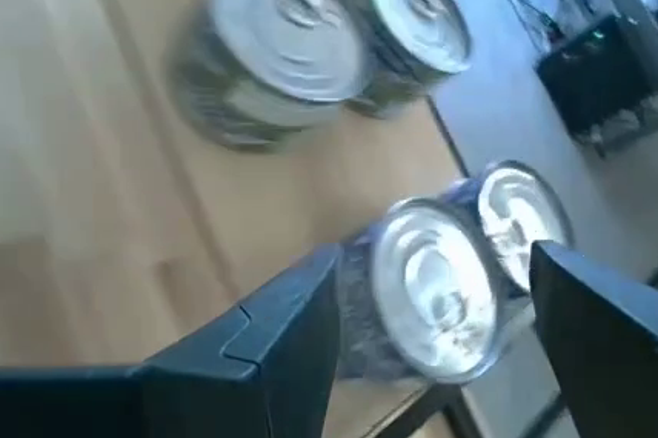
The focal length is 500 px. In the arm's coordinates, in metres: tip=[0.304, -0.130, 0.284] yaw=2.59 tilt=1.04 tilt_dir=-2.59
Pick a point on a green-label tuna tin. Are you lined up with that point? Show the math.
Green-label tuna tin: pixel (415, 28)
Going straight down, the gripper lands at: (123, 391)
Error right in the picture ≈ 0.067 m
Error up in the picture ≈ 0.188 m
Picture right, in the arm's axes = (cos(yaw), sin(yaw)) = (cos(2.59), sin(2.59)) = (-0.852, 0.524)
Picture up, in the arm's axes = (-sin(yaw), cos(yaw)) = (-0.524, -0.852)
Move = error right × picture right + error up × picture up = 0.067 × (-0.852, 0.524) + 0.188 × (-0.524, -0.852) = (-0.156, -0.125) m
New position = tip + move = (0.304, -0.130) + (-0.156, -0.125) = (0.148, -0.255) m
Distance to move = √((-0.156)² + (-0.125)²) = 0.200 m
Lined up (within 0.02 m)? 0.200 ≥ 0.02, so no
